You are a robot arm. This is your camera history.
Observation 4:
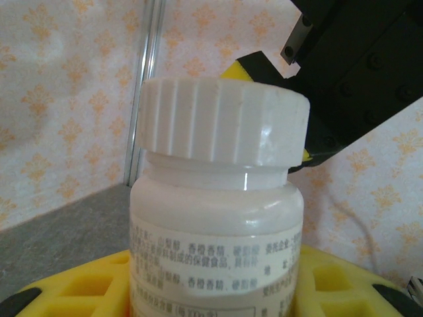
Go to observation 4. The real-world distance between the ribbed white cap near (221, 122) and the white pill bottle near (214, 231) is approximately 22 millimeters.
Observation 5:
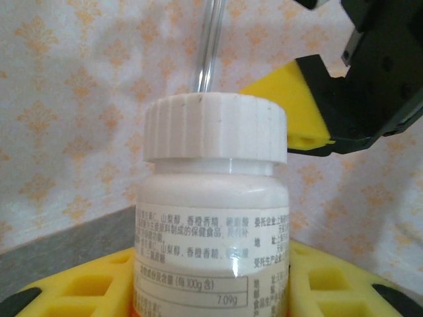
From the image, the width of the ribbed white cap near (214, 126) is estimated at 16 millimeters.
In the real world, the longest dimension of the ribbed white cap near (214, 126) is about 39 millimeters.
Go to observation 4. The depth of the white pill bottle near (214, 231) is 53 millimeters.
